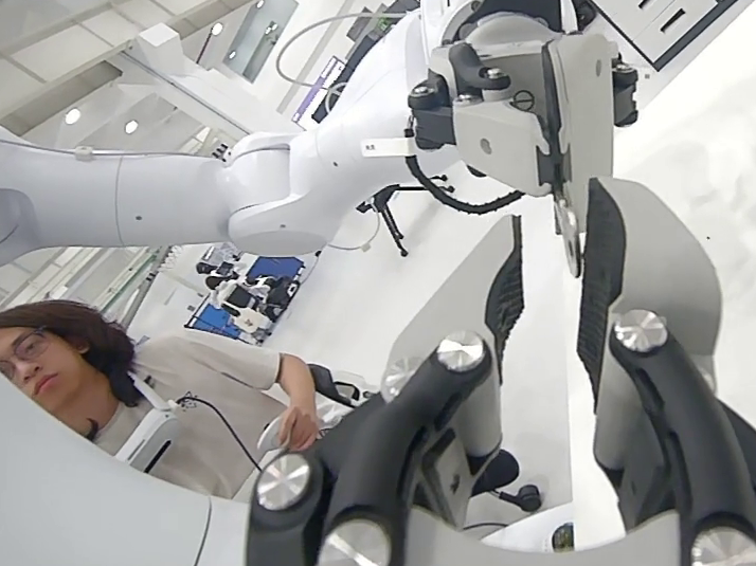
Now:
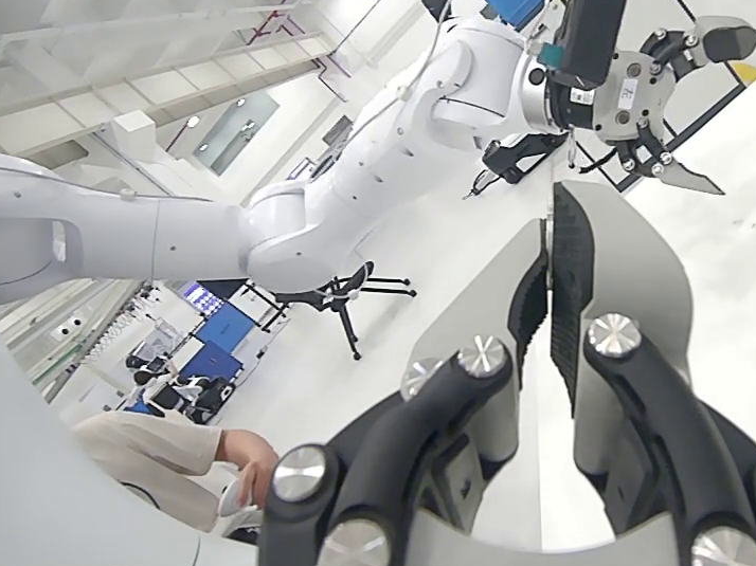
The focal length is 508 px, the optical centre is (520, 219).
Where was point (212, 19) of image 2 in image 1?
out of view
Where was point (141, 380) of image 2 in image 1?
[212, 284]
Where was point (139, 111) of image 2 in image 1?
[161, 24]
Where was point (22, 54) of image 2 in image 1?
out of view
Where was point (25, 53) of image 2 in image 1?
out of view
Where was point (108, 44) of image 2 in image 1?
out of view
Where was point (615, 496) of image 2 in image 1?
on the gripper
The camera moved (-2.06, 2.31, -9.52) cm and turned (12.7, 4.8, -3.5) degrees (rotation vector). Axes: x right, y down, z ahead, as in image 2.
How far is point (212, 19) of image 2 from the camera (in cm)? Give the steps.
Same point in image 1: out of view, so can't triangulate
Depth ~ 556.8 cm
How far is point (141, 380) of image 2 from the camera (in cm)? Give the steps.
Same point in image 1: (212, 284)
Lens distortion: too large to triangulate
Depth ~ 472.3 cm
